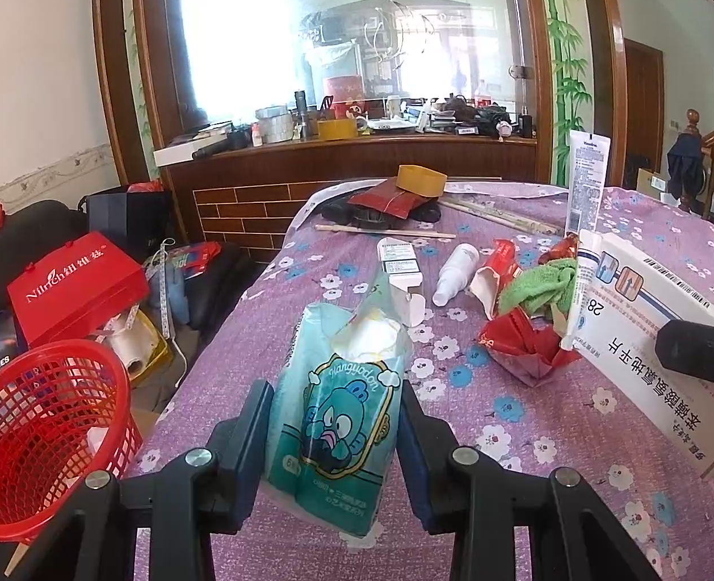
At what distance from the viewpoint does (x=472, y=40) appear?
0.804m

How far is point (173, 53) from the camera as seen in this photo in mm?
951

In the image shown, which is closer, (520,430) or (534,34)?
(520,430)

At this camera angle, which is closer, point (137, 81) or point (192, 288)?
point (192, 288)

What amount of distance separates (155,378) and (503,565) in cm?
76.2

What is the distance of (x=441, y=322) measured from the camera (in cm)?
30.1

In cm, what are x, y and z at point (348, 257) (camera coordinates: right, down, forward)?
(-1.0, -3.9, 41.4)

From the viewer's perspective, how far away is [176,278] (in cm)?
89.2

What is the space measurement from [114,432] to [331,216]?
412 mm

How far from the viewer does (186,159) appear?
3.108 ft

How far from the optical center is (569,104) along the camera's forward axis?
2.692 ft

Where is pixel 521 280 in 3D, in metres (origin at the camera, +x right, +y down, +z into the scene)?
(0.137, -0.009, 0.268)

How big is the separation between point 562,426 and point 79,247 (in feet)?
3.602

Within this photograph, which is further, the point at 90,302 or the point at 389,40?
the point at 389,40

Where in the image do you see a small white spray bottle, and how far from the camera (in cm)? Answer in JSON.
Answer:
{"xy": [453, 272], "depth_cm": 32.7}

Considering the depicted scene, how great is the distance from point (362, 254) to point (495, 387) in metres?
0.246

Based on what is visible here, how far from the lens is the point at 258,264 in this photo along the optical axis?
1.131 m

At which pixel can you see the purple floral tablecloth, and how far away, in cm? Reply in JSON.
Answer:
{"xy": [532, 432], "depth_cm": 19.0}

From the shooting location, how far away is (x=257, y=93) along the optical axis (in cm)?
104.9
